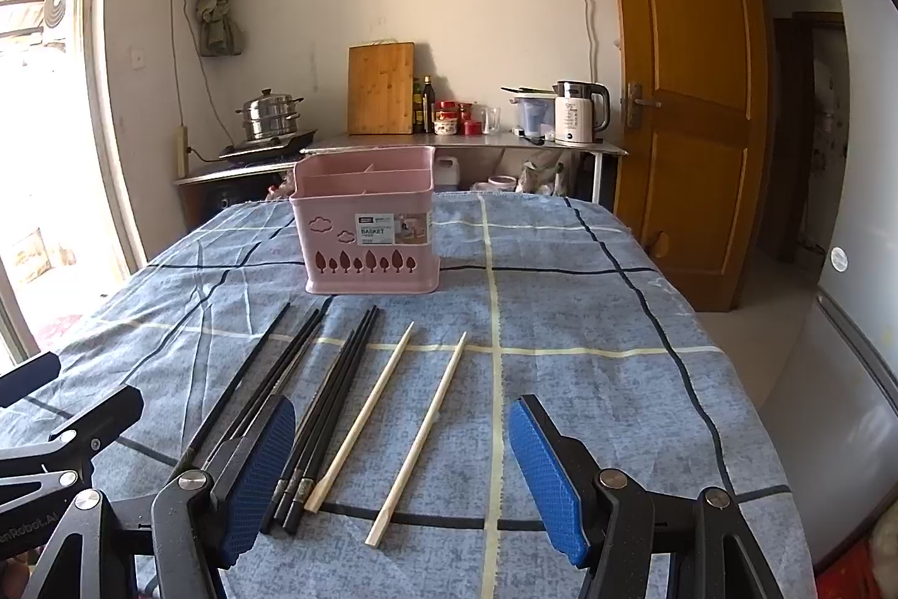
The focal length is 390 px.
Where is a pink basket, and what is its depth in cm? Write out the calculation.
Position in the image: (361, 205)
Edge pixels: (296, 225), (430, 219)
Apparent span = sqrt((430 - 296)^2 + (225 - 219)^2) = 134 px
Real span: about 14.1 cm
Depth = focal length * real span / apparent span = 390 * 14.1 / 134 = 41.0 cm
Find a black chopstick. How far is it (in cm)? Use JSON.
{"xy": [315, 451], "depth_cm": 24.0}
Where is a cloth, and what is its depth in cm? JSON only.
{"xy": [466, 596], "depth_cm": 14.9}
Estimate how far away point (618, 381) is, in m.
0.266
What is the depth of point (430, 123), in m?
1.613
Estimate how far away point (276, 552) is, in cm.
17.5
